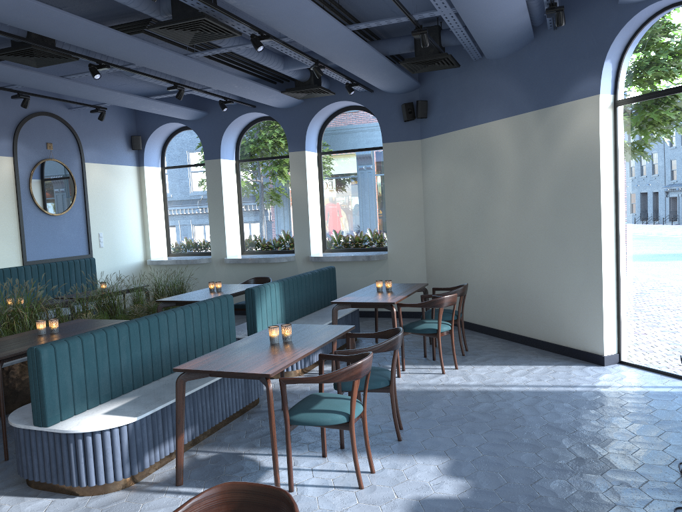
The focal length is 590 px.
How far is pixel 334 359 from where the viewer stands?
398 cm

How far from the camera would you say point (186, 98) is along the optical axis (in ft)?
33.4

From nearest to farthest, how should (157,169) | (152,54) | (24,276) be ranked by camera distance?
1. (152,54)
2. (24,276)
3. (157,169)

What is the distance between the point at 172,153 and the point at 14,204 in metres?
3.27

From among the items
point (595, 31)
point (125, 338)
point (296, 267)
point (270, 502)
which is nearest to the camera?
point (270, 502)

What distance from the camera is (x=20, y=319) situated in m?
6.02

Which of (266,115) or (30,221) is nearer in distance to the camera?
(30,221)

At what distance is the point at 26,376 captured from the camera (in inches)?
218

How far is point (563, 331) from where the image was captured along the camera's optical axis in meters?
6.41

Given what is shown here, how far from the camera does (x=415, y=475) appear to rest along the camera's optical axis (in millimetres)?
3725

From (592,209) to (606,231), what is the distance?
0.26m

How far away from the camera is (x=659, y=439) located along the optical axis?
4082mm

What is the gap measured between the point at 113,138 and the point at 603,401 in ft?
28.3

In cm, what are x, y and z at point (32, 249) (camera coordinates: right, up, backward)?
(-446, 9, -854)

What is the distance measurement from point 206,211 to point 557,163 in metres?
6.57

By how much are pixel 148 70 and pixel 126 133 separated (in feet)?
9.91

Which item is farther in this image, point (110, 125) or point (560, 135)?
point (110, 125)

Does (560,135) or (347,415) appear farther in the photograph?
(560,135)

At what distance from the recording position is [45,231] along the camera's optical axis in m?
8.76

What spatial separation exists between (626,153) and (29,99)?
23.9 ft

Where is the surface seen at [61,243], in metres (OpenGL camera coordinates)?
(-4.27, 0.20, -9.03)

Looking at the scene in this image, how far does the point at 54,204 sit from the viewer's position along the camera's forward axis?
8906mm

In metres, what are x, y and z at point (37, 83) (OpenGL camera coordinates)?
(-3.61, 2.06, -7.03)
